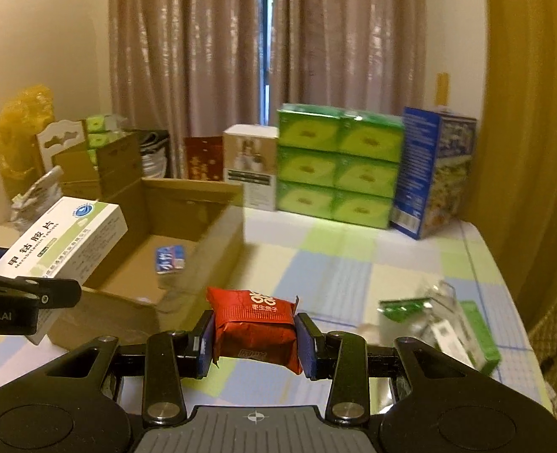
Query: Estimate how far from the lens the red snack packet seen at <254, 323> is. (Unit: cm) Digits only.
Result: 12.1
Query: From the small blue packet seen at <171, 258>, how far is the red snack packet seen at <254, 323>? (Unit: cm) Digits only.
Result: 40.5
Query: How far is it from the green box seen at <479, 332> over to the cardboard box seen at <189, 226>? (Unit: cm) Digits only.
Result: 52.5
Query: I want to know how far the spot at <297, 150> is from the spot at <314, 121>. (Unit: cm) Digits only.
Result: 7.5
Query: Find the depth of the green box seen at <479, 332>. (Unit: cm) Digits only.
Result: 32.9
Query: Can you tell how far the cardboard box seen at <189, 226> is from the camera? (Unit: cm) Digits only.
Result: 59.2
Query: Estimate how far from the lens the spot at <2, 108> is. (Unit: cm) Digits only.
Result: 104.6
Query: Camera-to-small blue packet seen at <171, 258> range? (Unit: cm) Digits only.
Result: 49.0
